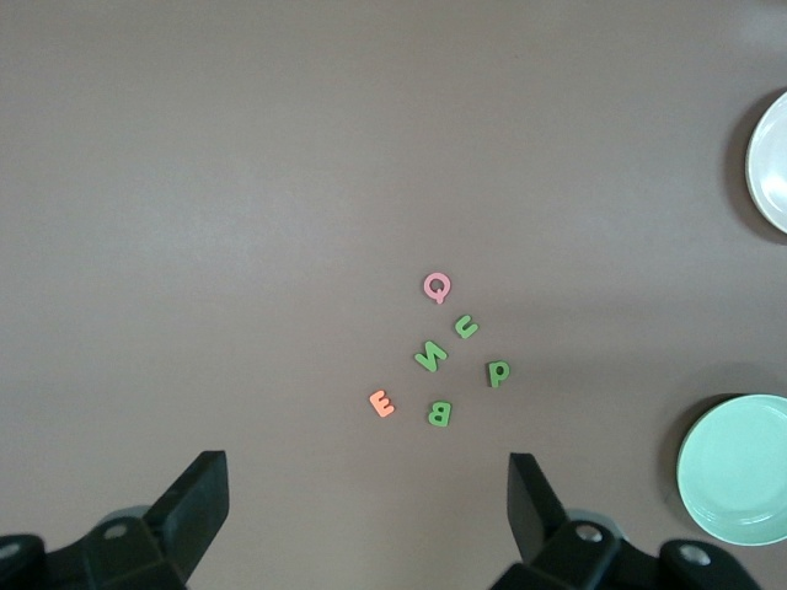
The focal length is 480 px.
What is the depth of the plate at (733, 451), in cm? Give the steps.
True size ≈ 18.3 cm
Edge pixels: (732, 400), (732, 542)
Size in pixels = 542 - 400 = 142 px
Depth = focal length * true size / size in pixels = 480 * 18.3 / 142 = 61.9 cm
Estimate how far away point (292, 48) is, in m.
0.58
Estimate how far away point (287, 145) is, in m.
0.59
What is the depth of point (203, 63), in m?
0.58
